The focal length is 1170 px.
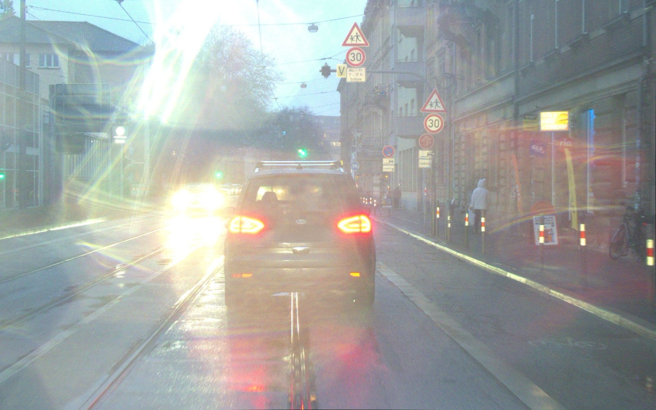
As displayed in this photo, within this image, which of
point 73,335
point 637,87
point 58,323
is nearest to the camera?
point 73,335

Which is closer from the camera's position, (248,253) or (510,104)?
(248,253)

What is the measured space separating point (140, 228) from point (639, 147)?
14.6 metres

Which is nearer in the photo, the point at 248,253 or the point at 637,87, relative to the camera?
the point at 248,253

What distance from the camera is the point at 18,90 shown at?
55963 mm

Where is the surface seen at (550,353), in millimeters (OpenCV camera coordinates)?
(2175, 1462, 11315)

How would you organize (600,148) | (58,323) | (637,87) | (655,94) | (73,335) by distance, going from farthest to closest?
(600,148), (637,87), (655,94), (58,323), (73,335)

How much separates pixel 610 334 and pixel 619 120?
41.7 ft

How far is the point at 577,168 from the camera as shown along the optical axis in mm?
29514

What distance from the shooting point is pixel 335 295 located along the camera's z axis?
13.3m

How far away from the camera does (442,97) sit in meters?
35.1

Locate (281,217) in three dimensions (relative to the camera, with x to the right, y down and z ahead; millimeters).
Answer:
(-507, 182, 13205)

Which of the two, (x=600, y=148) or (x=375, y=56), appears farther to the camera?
(x=375, y=56)

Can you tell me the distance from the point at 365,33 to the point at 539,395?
89.1 feet

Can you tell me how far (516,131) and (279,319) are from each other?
25.1 metres

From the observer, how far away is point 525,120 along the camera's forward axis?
3507 centimetres

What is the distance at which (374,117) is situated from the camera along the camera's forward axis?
116 feet

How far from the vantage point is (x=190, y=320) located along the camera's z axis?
13184mm

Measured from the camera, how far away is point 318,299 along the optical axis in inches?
518

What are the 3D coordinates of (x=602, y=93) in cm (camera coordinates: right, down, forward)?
(622, -240, 2634)

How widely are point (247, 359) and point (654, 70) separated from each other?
1257cm

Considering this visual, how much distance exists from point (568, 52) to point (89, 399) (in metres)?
23.4

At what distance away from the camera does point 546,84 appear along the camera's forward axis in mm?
32407
